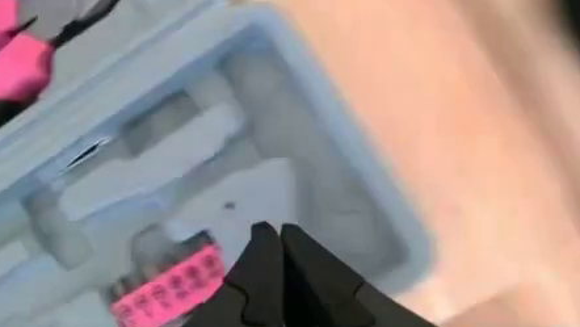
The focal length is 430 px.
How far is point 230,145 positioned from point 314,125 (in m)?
0.038

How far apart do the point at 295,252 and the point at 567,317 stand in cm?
14.9

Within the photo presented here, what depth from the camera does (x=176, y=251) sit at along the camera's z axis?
16.8 centimetres

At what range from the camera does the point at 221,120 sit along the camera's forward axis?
16.8cm

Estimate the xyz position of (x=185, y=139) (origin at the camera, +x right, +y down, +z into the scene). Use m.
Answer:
(-0.042, -0.009, 0.166)

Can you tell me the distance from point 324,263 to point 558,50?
16.0 cm

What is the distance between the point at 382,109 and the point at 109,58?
11.4 cm

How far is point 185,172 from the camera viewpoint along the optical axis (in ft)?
0.545

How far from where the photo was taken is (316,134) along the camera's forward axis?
0.183 meters

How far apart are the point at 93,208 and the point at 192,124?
52 millimetres

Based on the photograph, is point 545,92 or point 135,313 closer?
point 135,313

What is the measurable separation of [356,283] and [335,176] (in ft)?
0.356

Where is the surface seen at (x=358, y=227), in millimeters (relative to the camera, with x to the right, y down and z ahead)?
(28, 27, 181)

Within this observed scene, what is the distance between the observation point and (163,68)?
0.164 m

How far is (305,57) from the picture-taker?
185mm

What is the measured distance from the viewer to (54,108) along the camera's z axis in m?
0.163

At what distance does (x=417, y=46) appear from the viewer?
0.614ft

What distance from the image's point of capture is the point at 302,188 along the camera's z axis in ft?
0.582

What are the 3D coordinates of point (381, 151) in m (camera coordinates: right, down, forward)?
(0.037, -0.005, 0.183)
